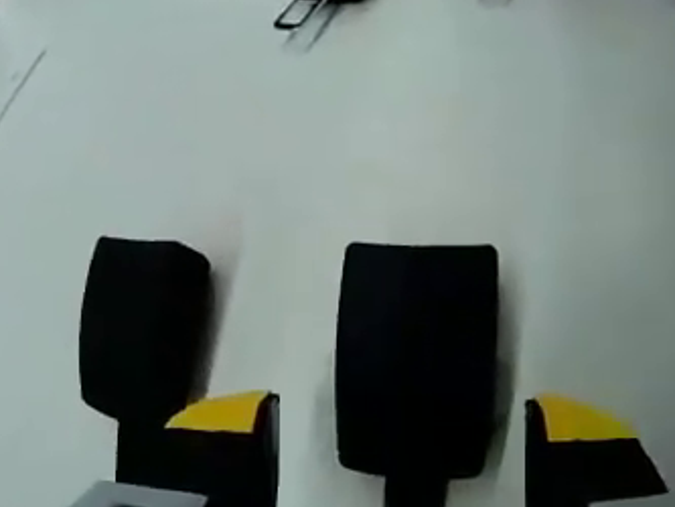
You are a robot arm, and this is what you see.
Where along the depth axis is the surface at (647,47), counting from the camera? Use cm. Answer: 16.4 cm.
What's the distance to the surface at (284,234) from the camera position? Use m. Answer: Around 0.177 m.
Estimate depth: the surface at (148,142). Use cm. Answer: 22.0 cm from the camera.
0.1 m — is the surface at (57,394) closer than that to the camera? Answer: No
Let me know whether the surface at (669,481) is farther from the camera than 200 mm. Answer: No
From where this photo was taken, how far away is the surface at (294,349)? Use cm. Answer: The depth is 15.9 cm.
